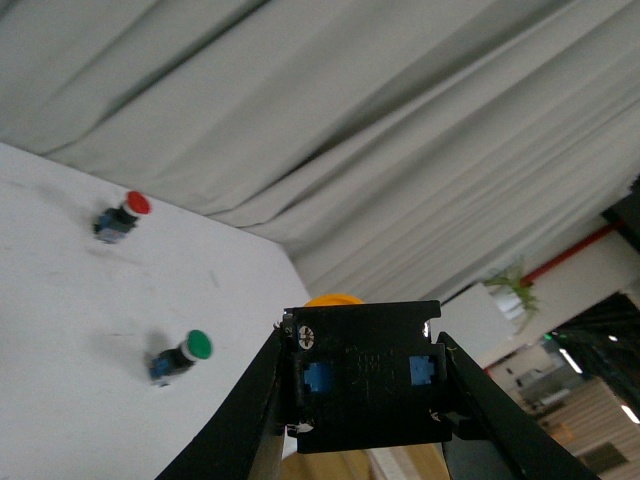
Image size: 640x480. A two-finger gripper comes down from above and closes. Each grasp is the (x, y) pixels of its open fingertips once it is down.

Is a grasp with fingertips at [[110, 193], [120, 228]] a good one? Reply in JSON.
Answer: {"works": true}

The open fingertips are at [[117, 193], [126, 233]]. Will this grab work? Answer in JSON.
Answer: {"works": true}

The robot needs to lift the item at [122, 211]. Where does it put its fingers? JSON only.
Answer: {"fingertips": [[106, 195], [135, 233]]}

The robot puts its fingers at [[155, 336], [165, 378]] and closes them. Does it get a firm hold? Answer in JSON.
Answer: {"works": false, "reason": "misses"}

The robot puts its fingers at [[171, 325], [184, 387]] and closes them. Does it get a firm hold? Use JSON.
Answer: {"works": true}

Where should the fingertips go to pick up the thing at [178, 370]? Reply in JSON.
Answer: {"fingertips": [[169, 335], [197, 376]]}

